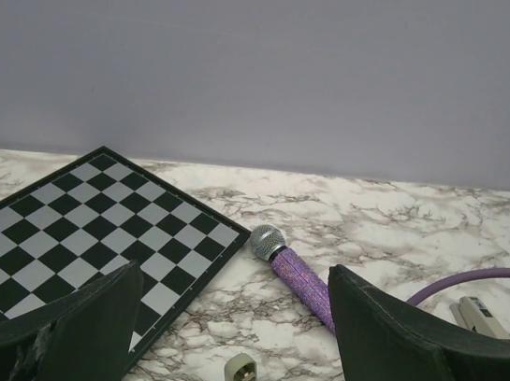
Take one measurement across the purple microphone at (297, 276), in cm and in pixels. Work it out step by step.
True size: about 4.0 cm
Endpoints: (288, 286), (308, 266)
Size in pixels = sqrt((308 - 288)^2 + (286 - 266)^2) = 28 px
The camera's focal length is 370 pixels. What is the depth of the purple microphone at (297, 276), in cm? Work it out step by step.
Distance from the camera = focal length * true size / size in pixels = 370 * 4.0 / 28 = 52.9 cm
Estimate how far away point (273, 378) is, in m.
0.443
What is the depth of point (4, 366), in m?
0.067
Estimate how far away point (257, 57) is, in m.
0.573
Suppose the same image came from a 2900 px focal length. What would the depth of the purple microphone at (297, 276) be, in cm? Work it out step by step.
Distance from the camera = focal length * true size / size in pixels = 2900 * 4.0 / 28 = 414.3 cm
